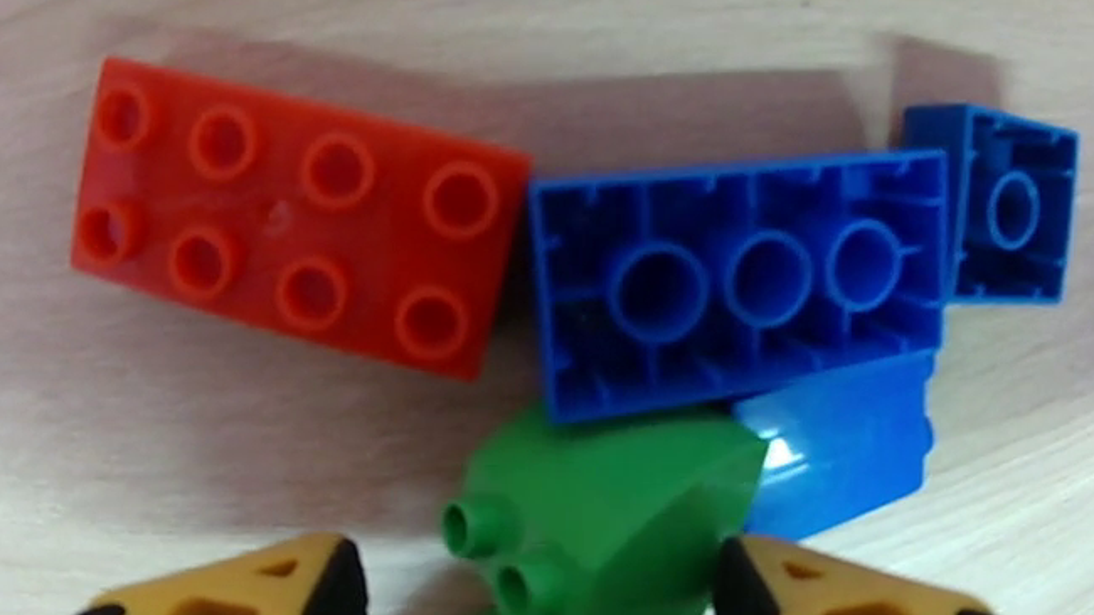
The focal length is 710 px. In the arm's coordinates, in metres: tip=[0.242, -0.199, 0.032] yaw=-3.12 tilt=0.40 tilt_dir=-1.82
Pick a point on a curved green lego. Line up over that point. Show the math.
Curved green lego: pixel (594, 521)
Where the gripper would land: (550, 569)
Gap right in the picture ≈ 0.004 m
Gap up in the picture ≈ 0.012 m
Picture right, in the arm's axes = (cos(yaw), sin(yaw)) = (cos(-3.12), sin(-3.12)) = (-1.000, -0.022)
Picture up, in the arm's axes = (-sin(yaw), cos(yaw)) = (0.022, -1.000)
Move = gap right × picture right + gap up × picture up = 0.004 × (-1.000, -0.022) + 0.012 × (0.022, -1.000) = (-0.004, -0.012) m
Target = tip + move = (0.242, -0.199) + (-0.004, -0.012) = (0.238, -0.211) m
Distance to move = √((-0.004)² + (-0.012)²) = 0.013 m
Lined up already (within 0.02 m)? 0.013 < 0.02, so yes
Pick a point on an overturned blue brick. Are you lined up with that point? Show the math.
Overturned blue brick: pixel (739, 285)
Where the gripper would land: (550, 569)
Gap right in the picture ≈ 0.027 m
Gap up in the picture ≈ 0.038 m
Picture right, in the arm's axes = (cos(yaw), sin(yaw)) = (cos(-3.12), sin(-3.12)) = (-1.000, -0.022)
Picture up, in the arm's axes = (-sin(yaw), cos(yaw)) = (0.022, -1.000)
Move = gap right × picture right + gap up × picture up = 0.027 × (-1.000, -0.022) + 0.038 × (0.022, -1.000) = (-0.026, -0.039) m
Target = tip + move = (0.242, -0.199) + (-0.026, -0.039) = (0.216, -0.238) m
Distance to move = √((-0.026)² + (-0.039)²) = 0.047 m
Lined up (within 0.02 m)? 0.047 ≥ 0.02, so no
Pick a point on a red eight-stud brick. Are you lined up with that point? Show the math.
Red eight-stud brick: pixel (292, 218)
Where the gripper would land: (550, 569)
Gap right in the picture ≈ -0.034 m
Gap up in the picture ≈ 0.049 m
Picture right, in the arm's axes = (cos(yaw), sin(yaw)) = (cos(-3.12), sin(-3.12)) = (-1.000, -0.022)
Picture up, in the arm's axes = (-sin(yaw), cos(yaw)) = (0.022, -1.000)
Move = gap right × picture right + gap up × picture up = -0.034 × (-1.000, -0.022) + 0.049 × (0.022, -1.000) = (0.035, -0.048) m
Target = tip + move = (0.242, -0.199) + (0.035, -0.048) = (0.277, -0.247) m
Distance to move = √(0.035² + (-0.048)²) = 0.059 m
Lined up (within 0.02 m)? 0.059 ≥ 0.02, so no
